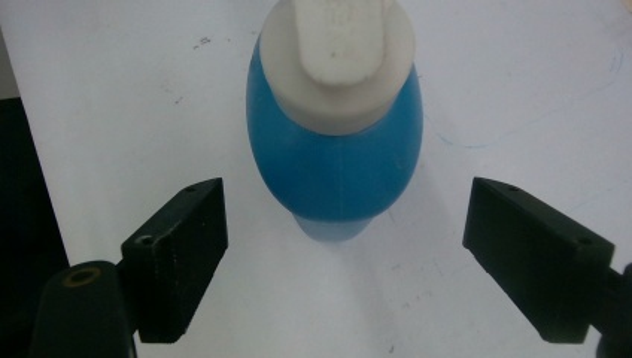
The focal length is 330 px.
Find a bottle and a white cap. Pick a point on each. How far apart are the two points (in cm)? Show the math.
Bottle: pixel (334, 97), depth ≈ 6.3 cm
White cap: pixel (336, 45), depth ≈ 5.9 cm
Gap across the image ≈ 0.8 cm
Depth gap = 6.3 - 5.9 = 0.4 cm
Total distance = sqrt(gap across the image^2 + depth gap^2) = sqrt(0.8^2 + 0.4^2) = 0.9 cm
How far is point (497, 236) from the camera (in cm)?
8.9
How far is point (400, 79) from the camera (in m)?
0.07
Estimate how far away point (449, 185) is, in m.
0.25
